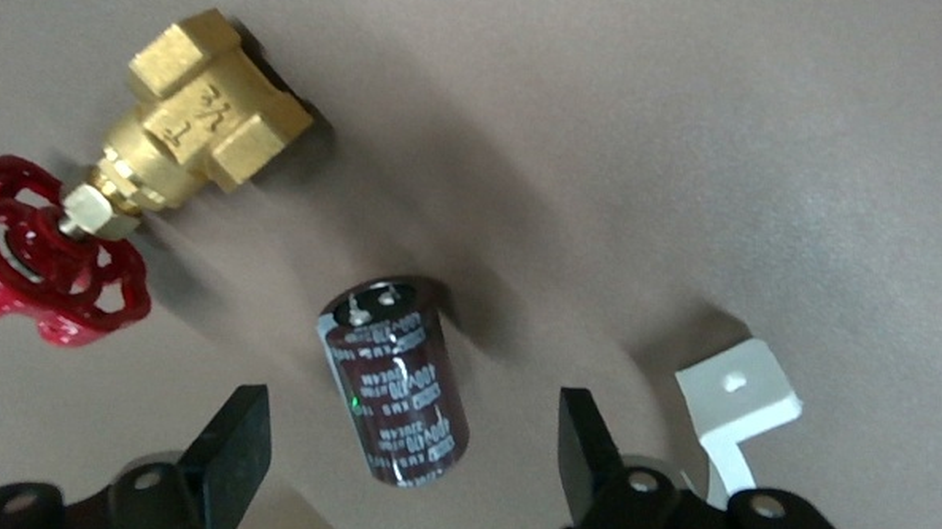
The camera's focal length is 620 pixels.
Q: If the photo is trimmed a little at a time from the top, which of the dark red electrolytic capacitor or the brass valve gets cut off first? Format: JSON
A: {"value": "the brass valve"}
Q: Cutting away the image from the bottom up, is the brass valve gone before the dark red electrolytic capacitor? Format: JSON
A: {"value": "no"}
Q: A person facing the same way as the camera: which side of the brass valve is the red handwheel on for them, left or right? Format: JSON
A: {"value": "left"}
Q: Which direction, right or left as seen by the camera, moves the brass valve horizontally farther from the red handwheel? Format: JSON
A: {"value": "right"}
